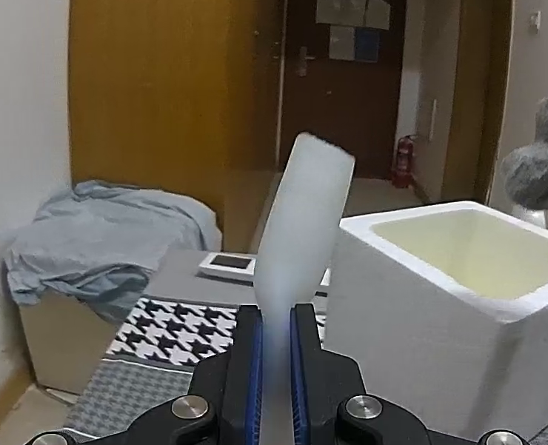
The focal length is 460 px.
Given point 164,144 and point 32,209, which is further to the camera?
point 164,144

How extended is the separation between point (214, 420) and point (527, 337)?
0.222 meters

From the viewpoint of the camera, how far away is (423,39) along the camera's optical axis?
3.573 meters

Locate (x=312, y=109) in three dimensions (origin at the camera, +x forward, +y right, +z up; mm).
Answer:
(3959, 346, 1003)

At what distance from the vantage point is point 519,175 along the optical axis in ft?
0.695

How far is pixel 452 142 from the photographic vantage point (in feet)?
9.419

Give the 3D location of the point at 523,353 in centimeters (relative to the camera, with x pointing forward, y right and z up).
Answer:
(23.4, 14.8, -7.9)

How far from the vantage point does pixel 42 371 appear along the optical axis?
129.1cm

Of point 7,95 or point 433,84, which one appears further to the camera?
point 433,84

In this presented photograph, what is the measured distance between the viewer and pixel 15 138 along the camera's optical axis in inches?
47.52

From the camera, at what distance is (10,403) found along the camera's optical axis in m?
1.202

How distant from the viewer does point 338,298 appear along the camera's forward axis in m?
0.369

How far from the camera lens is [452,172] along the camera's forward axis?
2924mm

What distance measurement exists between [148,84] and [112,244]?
1.900ft

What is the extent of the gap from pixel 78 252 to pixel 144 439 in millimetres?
1230

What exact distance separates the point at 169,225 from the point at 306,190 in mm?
1268

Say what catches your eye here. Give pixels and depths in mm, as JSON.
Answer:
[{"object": "white foam stick", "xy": [302, 218], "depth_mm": 142}, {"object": "blue-grey cloth", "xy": [108, 233], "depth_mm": 1294}]

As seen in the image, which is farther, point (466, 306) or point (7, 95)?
point (7, 95)
